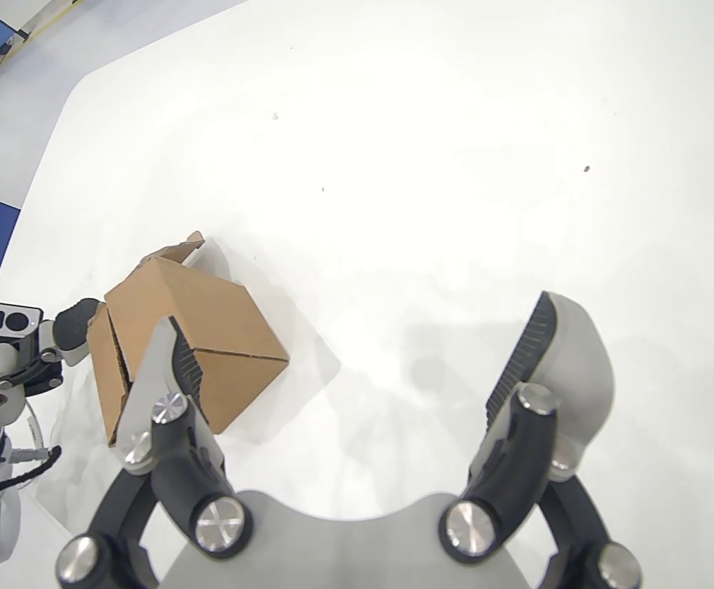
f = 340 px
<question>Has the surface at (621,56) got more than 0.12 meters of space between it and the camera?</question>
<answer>Yes.</answer>
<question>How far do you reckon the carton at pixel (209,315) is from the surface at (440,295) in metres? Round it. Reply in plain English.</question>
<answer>I'd say 0.14 meters.</answer>
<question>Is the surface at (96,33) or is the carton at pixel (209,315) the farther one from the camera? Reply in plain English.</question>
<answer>The surface at (96,33) is deeper.</answer>
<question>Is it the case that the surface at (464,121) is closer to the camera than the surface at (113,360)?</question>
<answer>No.</answer>
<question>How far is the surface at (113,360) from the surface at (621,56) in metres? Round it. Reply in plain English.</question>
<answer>About 0.36 meters, straight-line.</answer>
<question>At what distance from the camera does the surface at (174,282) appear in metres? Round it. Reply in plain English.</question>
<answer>Maybe 0.20 meters.</answer>
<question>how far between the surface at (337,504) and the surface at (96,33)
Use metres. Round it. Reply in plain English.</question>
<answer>~3.72 meters</answer>
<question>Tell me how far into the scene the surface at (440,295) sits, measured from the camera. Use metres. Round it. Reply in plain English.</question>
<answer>It's roughly 0.21 meters from the lens.</answer>
